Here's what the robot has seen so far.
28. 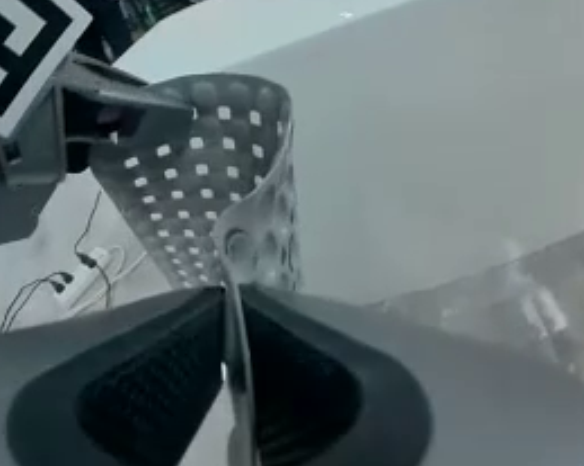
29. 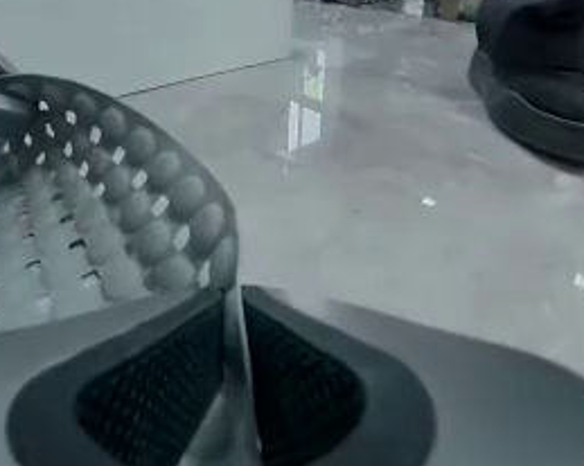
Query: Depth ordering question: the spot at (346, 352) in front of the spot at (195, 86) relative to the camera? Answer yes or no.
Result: yes
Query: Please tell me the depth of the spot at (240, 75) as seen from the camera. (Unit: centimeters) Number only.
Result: 43.9
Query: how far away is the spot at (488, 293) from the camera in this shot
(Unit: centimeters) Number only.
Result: 18.6
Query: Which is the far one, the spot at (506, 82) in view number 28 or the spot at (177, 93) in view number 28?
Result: spot at (506, 82) in view number 28
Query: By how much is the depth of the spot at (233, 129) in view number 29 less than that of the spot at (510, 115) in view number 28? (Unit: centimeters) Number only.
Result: 10.1
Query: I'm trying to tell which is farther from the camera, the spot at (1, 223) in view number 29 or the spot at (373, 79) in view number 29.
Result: spot at (373, 79) in view number 29
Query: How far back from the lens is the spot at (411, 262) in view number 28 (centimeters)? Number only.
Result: 63.2
